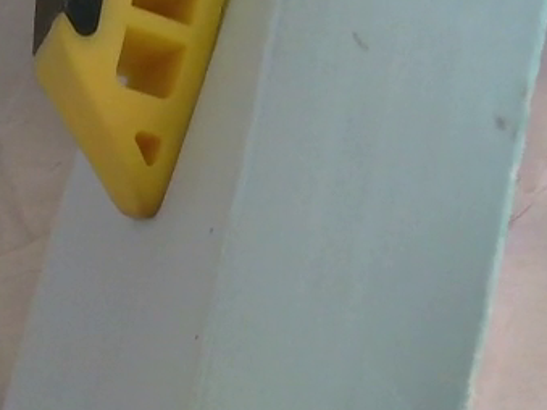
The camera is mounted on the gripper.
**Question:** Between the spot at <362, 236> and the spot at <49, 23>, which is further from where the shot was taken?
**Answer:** the spot at <49, 23>

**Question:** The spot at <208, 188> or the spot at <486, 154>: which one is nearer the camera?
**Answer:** the spot at <486, 154>

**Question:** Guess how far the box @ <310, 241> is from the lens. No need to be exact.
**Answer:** about 78 millimeters

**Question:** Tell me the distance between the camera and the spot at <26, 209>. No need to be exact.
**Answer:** about 203 millimeters

